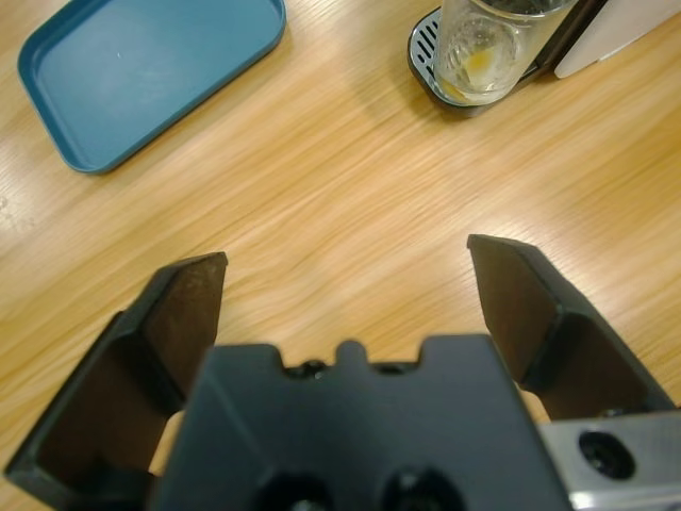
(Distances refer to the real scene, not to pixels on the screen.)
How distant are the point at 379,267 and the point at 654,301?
0.703 ft

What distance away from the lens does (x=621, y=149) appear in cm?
24.7

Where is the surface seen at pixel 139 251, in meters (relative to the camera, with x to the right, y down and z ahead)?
(-0.184, -0.021, 0.279)

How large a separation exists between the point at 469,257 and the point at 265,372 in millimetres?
232

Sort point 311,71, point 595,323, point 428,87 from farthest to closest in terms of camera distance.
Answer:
1. point 311,71
2. point 428,87
3. point 595,323

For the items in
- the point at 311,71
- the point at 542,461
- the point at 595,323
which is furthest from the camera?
the point at 311,71

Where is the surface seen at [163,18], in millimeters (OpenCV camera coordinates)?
(-171, -238, 286)

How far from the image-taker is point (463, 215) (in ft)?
0.841

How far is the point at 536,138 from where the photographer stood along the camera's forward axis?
0.831 feet

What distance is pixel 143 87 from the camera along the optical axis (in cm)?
28.5

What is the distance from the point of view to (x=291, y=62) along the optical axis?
0.275 m

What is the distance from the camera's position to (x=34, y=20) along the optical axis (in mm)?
301

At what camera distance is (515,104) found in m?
0.256

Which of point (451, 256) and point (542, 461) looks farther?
point (451, 256)

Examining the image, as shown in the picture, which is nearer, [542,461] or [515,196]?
[542,461]

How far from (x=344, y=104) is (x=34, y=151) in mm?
299

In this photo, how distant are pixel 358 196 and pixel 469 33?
12.8cm

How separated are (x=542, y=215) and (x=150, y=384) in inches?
10.90

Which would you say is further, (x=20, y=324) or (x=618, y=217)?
(x=20, y=324)

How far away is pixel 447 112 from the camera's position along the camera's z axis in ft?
0.853

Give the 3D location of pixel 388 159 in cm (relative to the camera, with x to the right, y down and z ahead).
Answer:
(3.4, -9.8, 26.4)

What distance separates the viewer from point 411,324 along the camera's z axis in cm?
25.6

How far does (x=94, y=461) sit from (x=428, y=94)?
283 millimetres
